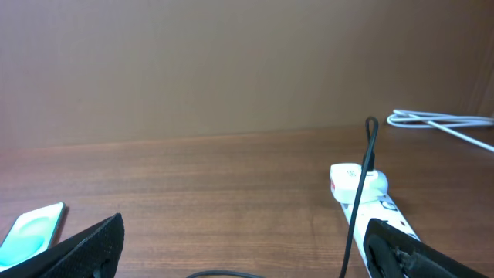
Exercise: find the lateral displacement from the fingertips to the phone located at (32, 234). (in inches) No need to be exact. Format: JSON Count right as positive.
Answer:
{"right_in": -12}
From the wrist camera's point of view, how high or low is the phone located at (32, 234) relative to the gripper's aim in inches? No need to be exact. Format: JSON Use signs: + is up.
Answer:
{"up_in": -8}
